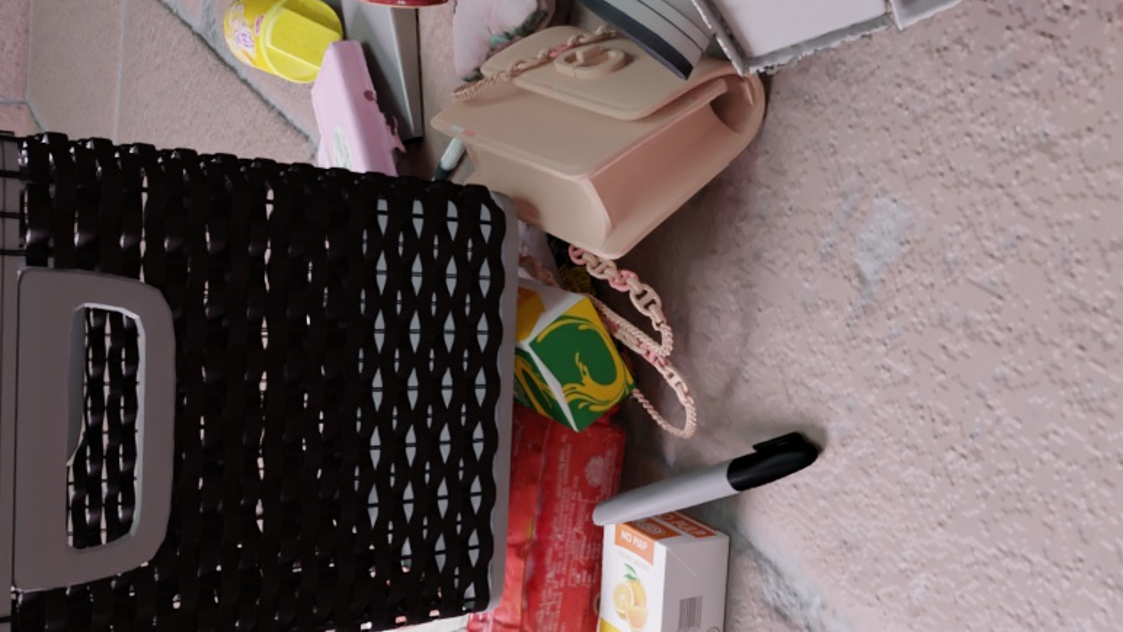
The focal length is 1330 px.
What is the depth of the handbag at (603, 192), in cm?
72.6
